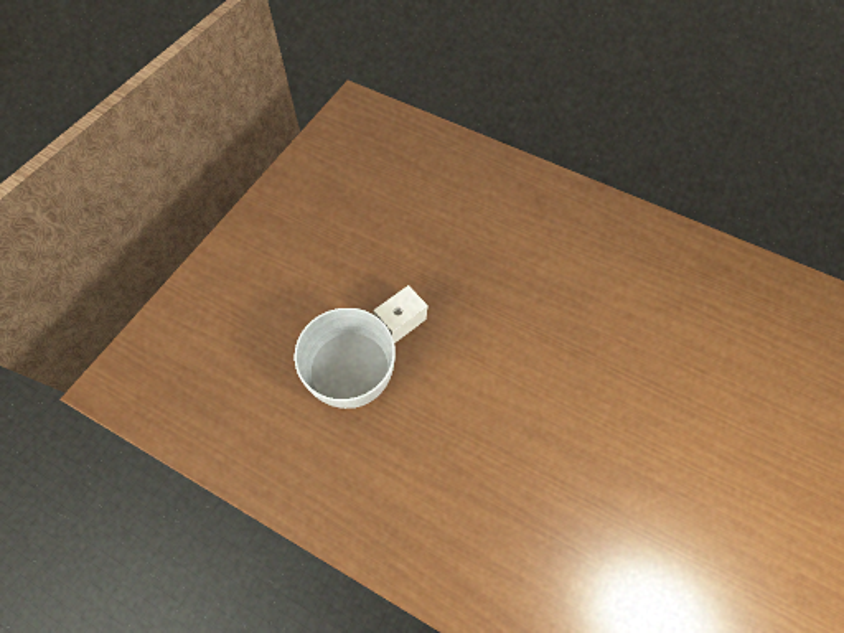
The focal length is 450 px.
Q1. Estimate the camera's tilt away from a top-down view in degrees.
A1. 26 degrees

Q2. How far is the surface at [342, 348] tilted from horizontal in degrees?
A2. 0 degrees

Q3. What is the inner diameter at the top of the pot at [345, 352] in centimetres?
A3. 12.1 centimetres

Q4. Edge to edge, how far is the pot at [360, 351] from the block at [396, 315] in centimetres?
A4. 0.7 centimetres

